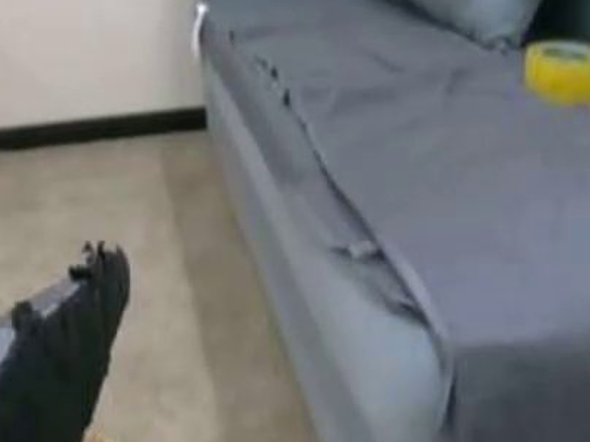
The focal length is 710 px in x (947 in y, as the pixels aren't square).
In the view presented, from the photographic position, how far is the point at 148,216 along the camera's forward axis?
156.0cm

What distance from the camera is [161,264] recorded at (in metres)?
1.378

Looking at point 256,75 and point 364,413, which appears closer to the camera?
point 364,413

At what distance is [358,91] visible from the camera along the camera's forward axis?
0.992m

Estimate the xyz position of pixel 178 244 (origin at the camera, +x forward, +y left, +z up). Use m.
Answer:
(1.456, 0.229, -0.037)

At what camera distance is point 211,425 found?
3.274 feet

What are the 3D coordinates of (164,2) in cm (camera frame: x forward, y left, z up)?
(189.9, 33.0, 42.1)

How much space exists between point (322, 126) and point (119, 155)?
1066 mm

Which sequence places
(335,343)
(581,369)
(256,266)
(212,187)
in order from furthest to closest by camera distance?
(212,187) → (256,266) → (335,343) → (581,369)

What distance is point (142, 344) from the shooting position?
116.3 cm

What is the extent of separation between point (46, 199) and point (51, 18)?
15.81 inches

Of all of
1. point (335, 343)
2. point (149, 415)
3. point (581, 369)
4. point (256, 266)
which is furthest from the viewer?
point (256, 266)

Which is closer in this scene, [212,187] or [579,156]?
[579,156]

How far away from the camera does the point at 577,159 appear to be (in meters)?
0.803

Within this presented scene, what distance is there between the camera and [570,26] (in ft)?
4.416

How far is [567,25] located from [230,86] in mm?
655

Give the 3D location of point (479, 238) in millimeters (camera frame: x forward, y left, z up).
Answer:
(643, -171, -12)

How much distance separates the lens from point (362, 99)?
97.8 cm

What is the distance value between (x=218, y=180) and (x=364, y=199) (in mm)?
1027

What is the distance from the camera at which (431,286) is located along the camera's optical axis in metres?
0.575

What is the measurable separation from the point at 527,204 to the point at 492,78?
1.307ft

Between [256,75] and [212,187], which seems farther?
[212,187]

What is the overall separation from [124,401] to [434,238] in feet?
1.901
